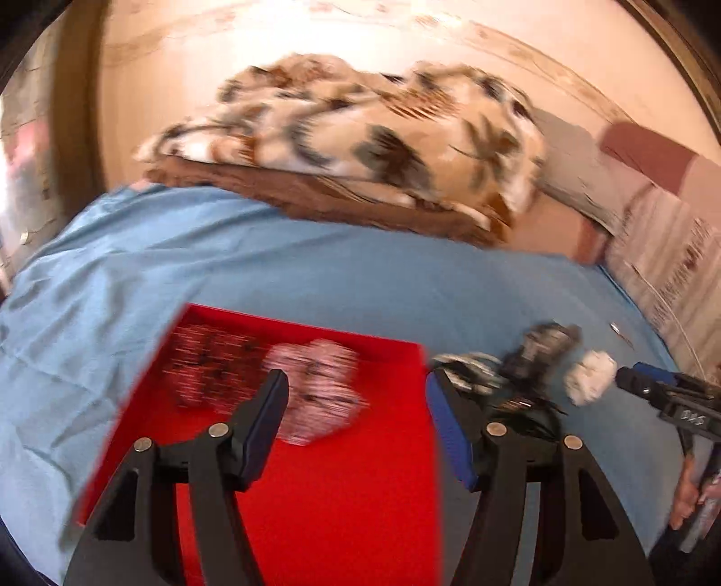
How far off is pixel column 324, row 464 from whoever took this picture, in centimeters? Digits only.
18.1
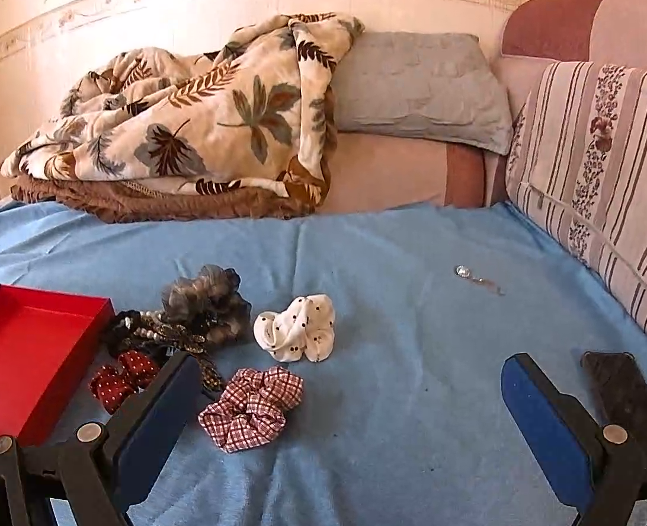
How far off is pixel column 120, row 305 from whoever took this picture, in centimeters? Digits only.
44.0
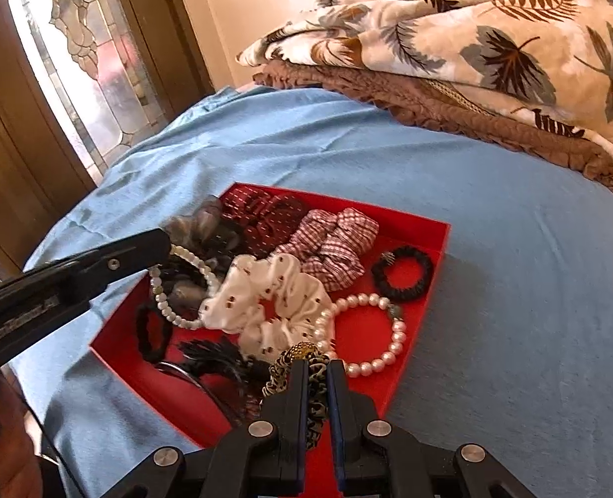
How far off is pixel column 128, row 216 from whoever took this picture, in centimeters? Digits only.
41.6
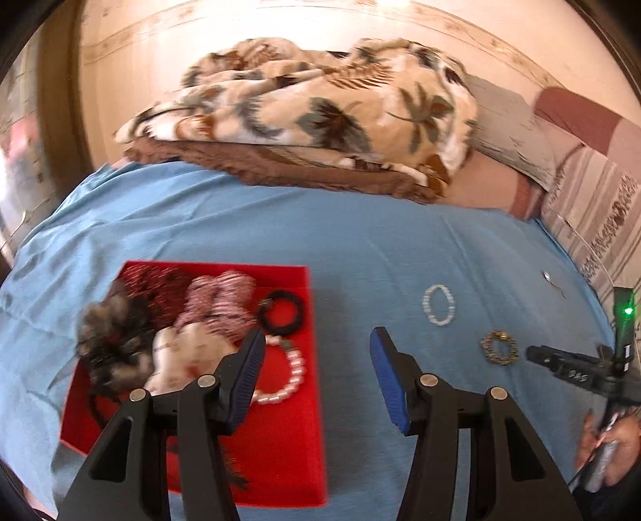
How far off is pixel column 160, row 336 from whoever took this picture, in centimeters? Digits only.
16.2
